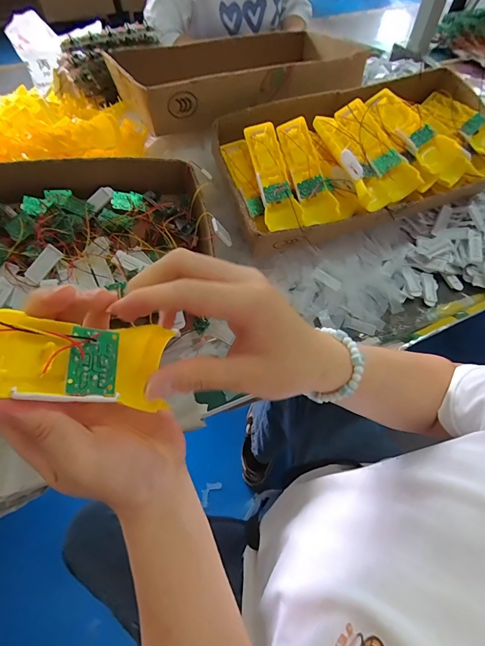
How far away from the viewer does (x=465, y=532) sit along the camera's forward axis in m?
0.193

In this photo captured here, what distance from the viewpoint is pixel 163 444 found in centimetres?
22.2

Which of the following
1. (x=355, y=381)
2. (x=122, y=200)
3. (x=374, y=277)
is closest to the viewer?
(x=355, y=381)

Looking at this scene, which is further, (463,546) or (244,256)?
(244,256)

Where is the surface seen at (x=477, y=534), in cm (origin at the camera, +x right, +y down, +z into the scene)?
(12.8, 11.6, 18.8)

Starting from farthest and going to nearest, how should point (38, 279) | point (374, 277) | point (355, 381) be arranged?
point (374, 277), point (38, 279), point (355, 381)

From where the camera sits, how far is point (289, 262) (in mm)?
545

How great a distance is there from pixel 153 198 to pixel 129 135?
0.130 metres

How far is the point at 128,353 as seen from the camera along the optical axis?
0.718 feet

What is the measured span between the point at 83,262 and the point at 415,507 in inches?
18.08

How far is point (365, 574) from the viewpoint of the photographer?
22.7cm

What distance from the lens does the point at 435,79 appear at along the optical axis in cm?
60.1

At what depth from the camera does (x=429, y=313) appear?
561 millimetres

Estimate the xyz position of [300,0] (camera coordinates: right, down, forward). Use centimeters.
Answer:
(17.7, -98.2, 104.5)

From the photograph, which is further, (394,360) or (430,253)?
(430,253)

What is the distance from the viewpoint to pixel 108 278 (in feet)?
1.527

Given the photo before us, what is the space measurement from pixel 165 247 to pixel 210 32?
3.065ft

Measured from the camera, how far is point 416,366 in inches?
12.84

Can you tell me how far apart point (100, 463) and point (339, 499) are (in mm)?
255

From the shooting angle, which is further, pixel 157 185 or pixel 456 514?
pixel 157 185

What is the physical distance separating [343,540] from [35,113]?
0.797 m

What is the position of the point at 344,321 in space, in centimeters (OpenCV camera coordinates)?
(16.0, -0.2, 53.7)

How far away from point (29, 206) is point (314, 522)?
0.528 metres
